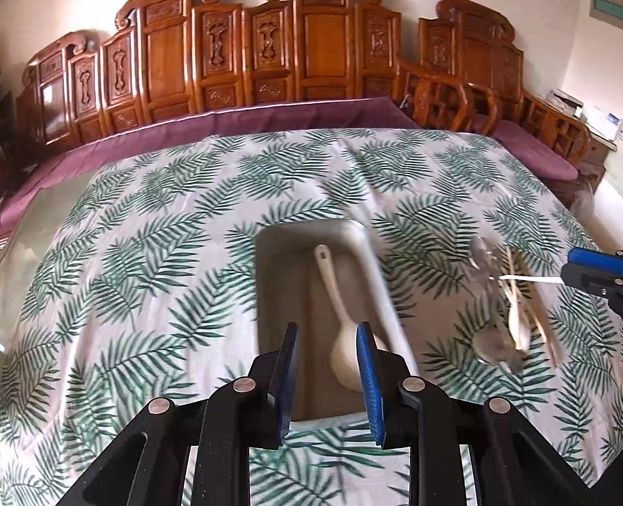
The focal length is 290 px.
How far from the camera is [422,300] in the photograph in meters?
0.310

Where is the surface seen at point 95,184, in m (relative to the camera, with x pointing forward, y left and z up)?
(0.506, 0.503, 0.159)

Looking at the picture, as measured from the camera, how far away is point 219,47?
3.094 feet

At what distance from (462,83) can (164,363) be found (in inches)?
38.48

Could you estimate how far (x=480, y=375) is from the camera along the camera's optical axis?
24.1 centimetres

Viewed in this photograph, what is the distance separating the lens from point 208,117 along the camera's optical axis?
100.9cm

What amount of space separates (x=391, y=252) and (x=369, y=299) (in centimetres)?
8.3

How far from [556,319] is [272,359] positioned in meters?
0.397

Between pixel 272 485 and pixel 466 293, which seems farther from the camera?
pixel 466 293

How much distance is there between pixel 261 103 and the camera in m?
1.116

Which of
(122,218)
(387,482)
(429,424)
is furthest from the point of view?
(122,218)

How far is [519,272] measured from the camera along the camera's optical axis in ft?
1.100

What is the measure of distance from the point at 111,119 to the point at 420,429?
1.533m

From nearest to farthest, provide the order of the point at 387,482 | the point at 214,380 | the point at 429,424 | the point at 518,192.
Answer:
the point at 429,424 < the point at 387,482 < the point at 214,380 < the point at 518,192

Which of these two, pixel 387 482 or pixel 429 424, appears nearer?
pixel 429 424

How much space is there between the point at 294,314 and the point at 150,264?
215 mm

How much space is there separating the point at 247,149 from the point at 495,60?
1.468 m

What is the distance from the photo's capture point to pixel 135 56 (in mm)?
874

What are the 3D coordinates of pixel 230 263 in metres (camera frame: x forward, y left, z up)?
(0.349, 0.102, -0.012)

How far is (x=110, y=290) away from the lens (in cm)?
31.7

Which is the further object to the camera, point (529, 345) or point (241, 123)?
point (241, 123)

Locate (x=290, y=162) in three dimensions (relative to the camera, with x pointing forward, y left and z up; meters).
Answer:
(0.519, 0.041, 0.171)

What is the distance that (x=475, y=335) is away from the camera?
27.1cm
